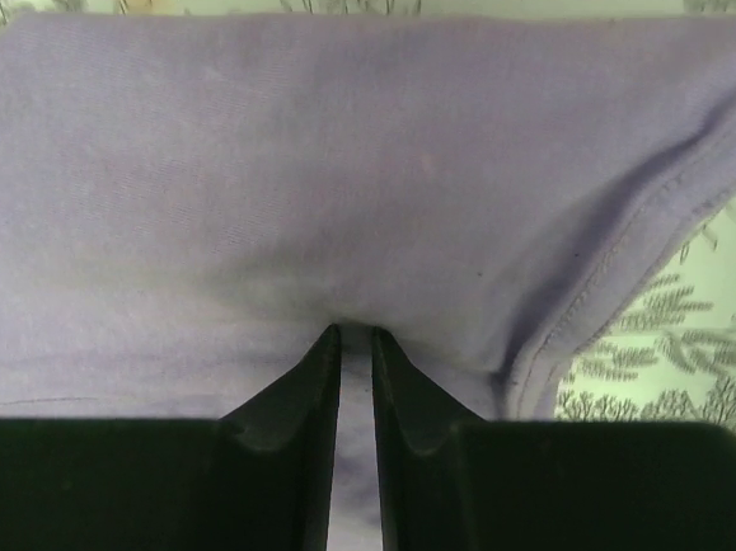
Estimate the camera's range to pixel <496, 365>. 0.15 m
Range to pixel <579, 202>? 0.12 m
How far is it from pixel <579, 202> over to pixel <610, 333>? 0.05 m
What's the camera's distance to pixel <48, 15>? 0.11 m
What is the distance between pixel <496, 365> and pixel <561, 269>, measured point to point? 0.04 m
Seen from the camera, which is farther off, pixel <610, 333> or pixel <151, 164>? pixel <610, 333>
Give me the depth of pixel <561, 269>. 0.13 m
